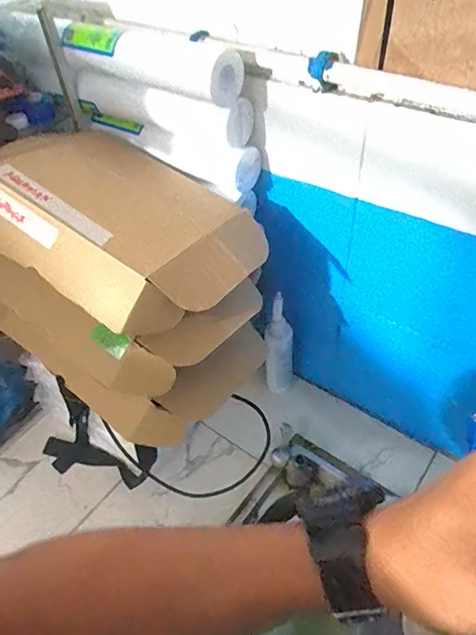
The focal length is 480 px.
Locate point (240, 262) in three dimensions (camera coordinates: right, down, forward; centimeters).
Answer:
(0.3, -6.8, 59.0)

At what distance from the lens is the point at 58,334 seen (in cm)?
64.0

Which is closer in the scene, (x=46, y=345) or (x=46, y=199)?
(x=46, y=199)

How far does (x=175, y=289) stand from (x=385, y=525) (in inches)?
14.32

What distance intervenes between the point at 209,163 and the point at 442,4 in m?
0.339

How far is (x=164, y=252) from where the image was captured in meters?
0.613

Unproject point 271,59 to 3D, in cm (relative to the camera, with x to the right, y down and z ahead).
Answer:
(4.1, -31.1, 57.3)

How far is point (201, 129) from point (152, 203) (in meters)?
0.117

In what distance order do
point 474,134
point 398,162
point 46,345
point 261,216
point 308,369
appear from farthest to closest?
1. point 308,369
2. point 261,216
3. point 46,345
4. point 398,162
5. point 474,134

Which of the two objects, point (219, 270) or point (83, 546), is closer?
point (83, 546)

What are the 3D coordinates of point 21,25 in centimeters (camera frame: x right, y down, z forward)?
(-32.2, -43.5, 70.8)

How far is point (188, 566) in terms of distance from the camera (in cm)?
25.9

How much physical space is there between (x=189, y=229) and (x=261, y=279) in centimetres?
21.7

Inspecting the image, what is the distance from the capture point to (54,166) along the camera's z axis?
0.654m

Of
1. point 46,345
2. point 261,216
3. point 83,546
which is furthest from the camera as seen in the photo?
point 261,216

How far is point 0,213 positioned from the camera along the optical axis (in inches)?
23.40

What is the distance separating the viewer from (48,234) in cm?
56.8

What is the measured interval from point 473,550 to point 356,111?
0.498m

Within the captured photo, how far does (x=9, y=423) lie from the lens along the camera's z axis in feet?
2.929

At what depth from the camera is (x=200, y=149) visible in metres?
0.668

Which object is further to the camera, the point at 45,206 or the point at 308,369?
the point at 308,369

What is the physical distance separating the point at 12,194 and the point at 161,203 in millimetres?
186

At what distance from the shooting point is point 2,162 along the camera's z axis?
2.138ft
